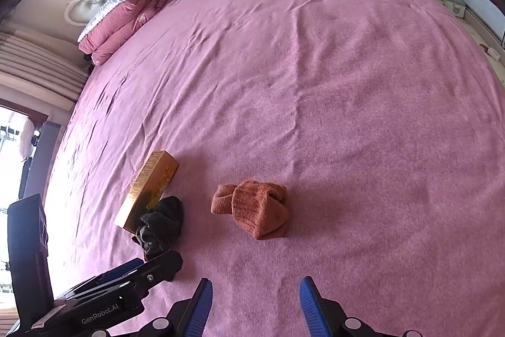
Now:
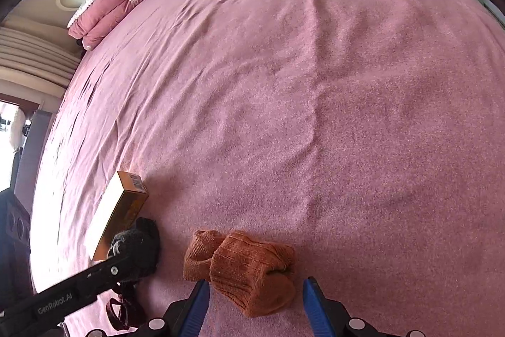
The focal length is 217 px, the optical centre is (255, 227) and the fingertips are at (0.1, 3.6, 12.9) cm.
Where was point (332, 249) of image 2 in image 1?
[311, 190]
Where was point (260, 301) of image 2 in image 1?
[265, 216]
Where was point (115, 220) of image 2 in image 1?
[144, 197]
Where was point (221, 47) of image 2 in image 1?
[230, 68]
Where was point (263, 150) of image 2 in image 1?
[263, 136]
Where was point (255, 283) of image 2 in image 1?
[262, 202]
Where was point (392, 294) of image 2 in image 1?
[357, 217]
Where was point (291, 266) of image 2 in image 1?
[284, 200]
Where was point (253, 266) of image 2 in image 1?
[260, 191]
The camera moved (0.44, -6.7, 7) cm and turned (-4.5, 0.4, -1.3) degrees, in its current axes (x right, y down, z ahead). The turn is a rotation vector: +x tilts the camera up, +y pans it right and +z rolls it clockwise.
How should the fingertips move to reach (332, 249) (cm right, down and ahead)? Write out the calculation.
Match in image 1: (311, 190)
Lens distortion: small
With the camera's turn undone = (311, 190) rotated by (4.5, -0.4, 1.3) degrees = (311, 174)
Shift in y = 174 - 249 = -75 px
Pixels from centre = 174 - 227 = -53 px
Depth = (focal length * move down - pixels from centre * move ahead) / shift = (217 * (-6.7) - (-53) * 7) / (-75) = (-1453.9 - (-371)) / (-75) = -1082.9 / (-75) = 14.4 cm
Right of the camera ~ 5.4 cm
Down from the camera ~ 1.5 cm
From the fingertips = (right, down, depth) - fingertips = (5.4, 1.5, 14.4) - (0.1, 3.6, 12.9) = (5.3, -2.1, 1.5) cm
Between the fingers? no
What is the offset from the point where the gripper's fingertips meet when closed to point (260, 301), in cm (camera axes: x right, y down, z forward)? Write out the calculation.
Match in image 1: (265, 216)
Lens distortion: small
With the camera's turn undone = (265, 216) rotated by (4.5, -0.4, 1.3) degrees = (264, 199)
Shift in y = 199 - 301 = -102 px
Pixels from centre = 199 - 227 = -28 px
Depth = (focal length * move down - pixels from centre * move ahead) / shift = (217 * (-6.7) - (-28) * 7) / (-102) = (-1453.9 - (-196)) / (-102) = -1257.9 / (-102) = 12.3 cm
Right of the camera = (x - centre x) * depth / focal length = (260 - 255) * 12.3 / 217 = 0.3 cm
Down from the camera = (y - centre y) * depth / focal length = (301 - 227) * 12.3 / 217 = 4.2 cm
From the fingertips = (right, down, depth) - fingertips = (0.3, 4.2, 12.3) - (0.1, 3.6, 12.9) = (0.2, 0.6, -0.6) cm
Between the fingers? yes
